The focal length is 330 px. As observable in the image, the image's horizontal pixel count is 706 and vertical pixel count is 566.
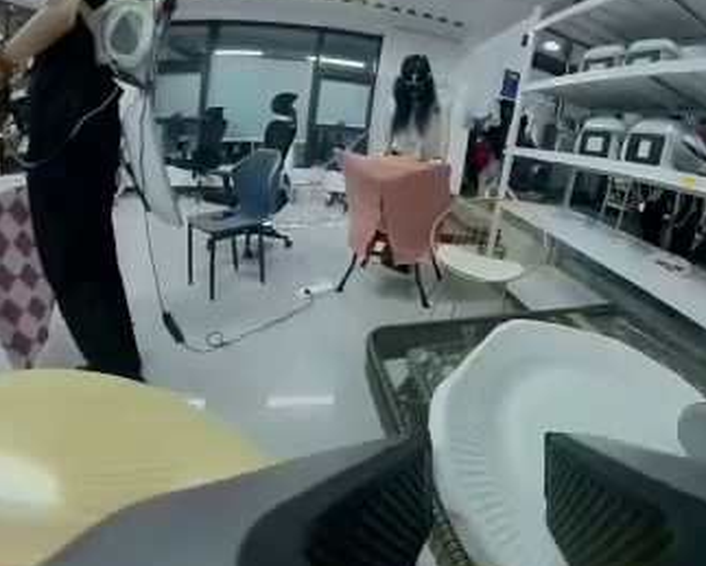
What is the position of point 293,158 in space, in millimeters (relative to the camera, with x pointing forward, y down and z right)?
(4949, -1816, -933)

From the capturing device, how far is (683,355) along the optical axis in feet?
1.347

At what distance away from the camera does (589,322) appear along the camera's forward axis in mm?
544

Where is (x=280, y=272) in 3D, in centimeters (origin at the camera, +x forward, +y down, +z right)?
(243.6, -7.5, -50.7)

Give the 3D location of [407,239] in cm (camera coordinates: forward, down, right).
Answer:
(179.4, -24.0, 28.9)

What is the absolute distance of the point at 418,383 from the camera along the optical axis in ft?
1.374

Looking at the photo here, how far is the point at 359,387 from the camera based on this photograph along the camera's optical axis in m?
1.360

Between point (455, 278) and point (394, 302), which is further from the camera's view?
point (455, 278)

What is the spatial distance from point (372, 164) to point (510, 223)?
2.162m

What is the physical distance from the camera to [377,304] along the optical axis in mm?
2006

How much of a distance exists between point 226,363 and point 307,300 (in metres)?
0.664

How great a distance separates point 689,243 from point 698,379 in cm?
203.8

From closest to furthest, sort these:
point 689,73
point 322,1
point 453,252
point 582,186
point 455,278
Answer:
point 689,73, point 453,252, point 455,278, point 322,1, point 582,186

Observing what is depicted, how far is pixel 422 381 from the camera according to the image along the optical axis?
1.383 ft

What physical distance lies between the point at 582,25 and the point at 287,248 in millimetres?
2667

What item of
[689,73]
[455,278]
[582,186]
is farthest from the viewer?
[582,186]

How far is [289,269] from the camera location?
96.98 inches

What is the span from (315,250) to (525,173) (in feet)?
11.368

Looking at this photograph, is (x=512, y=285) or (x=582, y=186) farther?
(x=582, y=186)

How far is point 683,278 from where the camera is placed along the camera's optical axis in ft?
2.797

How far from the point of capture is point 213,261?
1.976 metres

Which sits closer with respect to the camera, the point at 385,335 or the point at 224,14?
the point at 385,335

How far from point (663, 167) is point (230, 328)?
215.8cm
